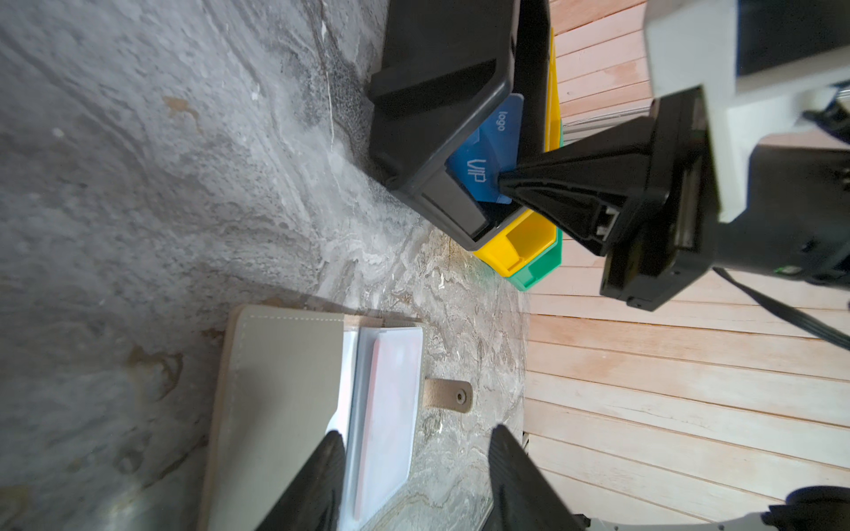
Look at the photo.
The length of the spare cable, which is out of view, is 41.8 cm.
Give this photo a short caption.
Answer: Robot gripper at a bin holding a card
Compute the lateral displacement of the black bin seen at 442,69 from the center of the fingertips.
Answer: right 1.4 centimetres
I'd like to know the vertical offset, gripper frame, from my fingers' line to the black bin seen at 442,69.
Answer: up 10.5 centimetres
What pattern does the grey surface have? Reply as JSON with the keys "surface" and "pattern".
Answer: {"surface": "grey", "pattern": "marbled"}
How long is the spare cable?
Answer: 41.8 cm
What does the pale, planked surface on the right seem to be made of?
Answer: Wood
